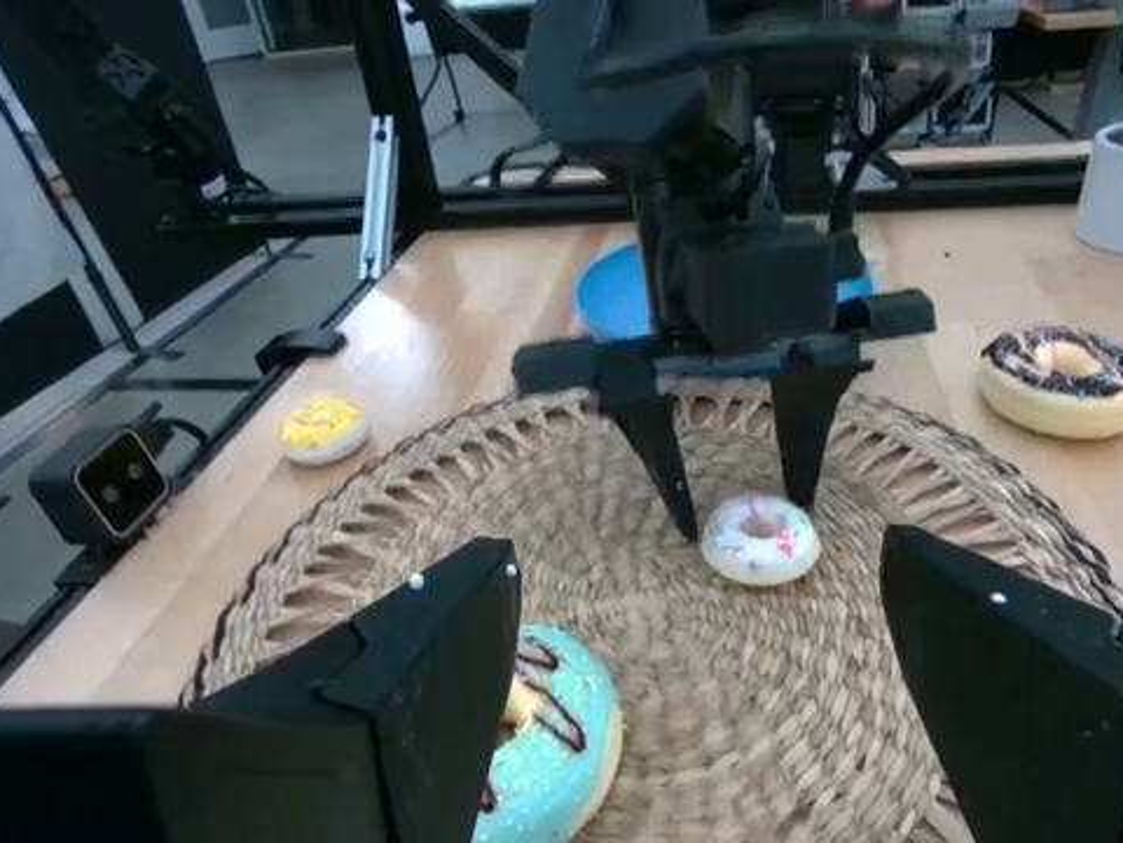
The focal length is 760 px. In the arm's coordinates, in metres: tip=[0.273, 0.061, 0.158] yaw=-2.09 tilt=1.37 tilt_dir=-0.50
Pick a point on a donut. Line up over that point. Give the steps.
Donut: at (761, 544)
Where the gripper would land: below the picture
Gap right in the picture ~ 0.025 m
Gap up in the picture ~ 0.151 m
Picture right, in the arm's axes = (cos(yaw), sin(yaw)) = (cos(-2.09), sin(-2.09)) = (-0.496, -0.868)
Picture up, in the arm's axes = (-sin(yaw), cos(yaw)) = (0.868, -0.496)
Move = gap right * picture right + gap up * picture up = 0.025 * (-0.496, -0.868) + 0.151 * (0.868, -0.496) = (0.119, -0.097) m
New position = tip + move = (0.273, 0.061) + (0.119, -0.097) = (0.392, -0.036) m
Distance to move = sqrt(0.119**2 + (-0.097)**2) = 0.154 m
Lined up already (within 0.02 m)? 0.154 >= 0.02, so no
